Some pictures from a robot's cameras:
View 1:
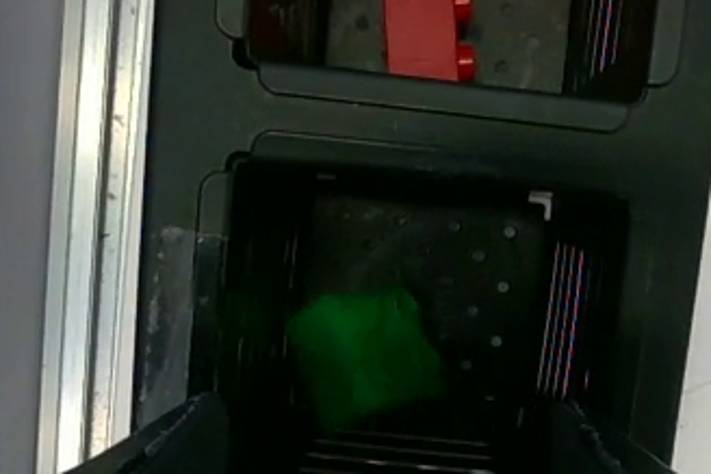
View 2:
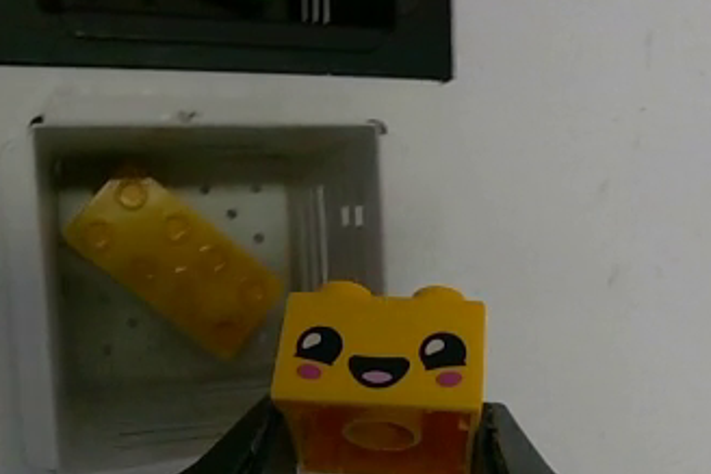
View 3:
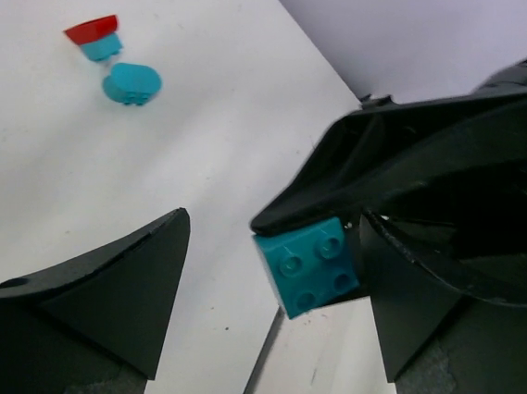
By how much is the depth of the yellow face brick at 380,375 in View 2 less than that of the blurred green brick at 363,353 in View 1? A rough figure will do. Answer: 120 mm
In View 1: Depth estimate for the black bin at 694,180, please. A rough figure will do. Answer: ~158 mm
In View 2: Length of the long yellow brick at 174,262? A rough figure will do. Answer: ~65 mm
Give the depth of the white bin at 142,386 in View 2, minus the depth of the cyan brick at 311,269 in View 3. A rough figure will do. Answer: 135 mm
